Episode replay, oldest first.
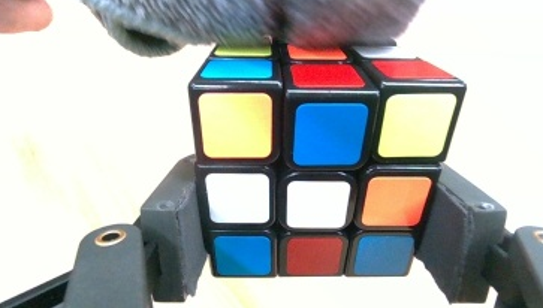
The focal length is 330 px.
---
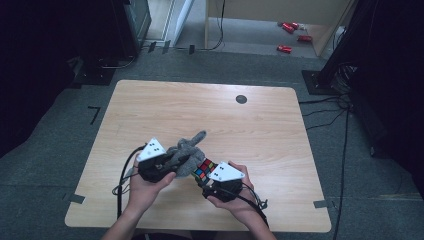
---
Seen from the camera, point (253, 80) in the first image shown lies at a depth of 6.6cm.
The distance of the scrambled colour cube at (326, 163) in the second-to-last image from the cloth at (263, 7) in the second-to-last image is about 5.1cm.
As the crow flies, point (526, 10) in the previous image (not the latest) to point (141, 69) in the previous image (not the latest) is 45.0cm.
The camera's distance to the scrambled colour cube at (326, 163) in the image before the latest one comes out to 7.2cm.
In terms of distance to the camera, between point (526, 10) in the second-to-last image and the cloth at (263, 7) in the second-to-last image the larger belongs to point (526, 10) in the second-to-last image.
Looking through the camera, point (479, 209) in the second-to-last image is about 6.5cm away.
